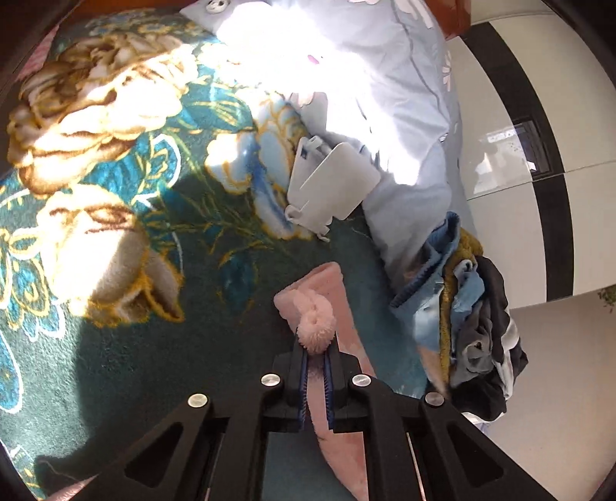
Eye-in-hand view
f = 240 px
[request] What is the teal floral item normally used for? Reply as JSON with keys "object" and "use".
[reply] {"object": "blanket", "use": "keeping warm in bed"}
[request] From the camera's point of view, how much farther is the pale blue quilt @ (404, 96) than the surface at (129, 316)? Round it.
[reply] 8 cm
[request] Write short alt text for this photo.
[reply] A gripper holds a fuzzy pink item above a bed, with a pile of folded clothes nearby.
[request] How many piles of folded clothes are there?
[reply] Just one
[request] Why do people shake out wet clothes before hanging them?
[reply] To reduce wrinkles
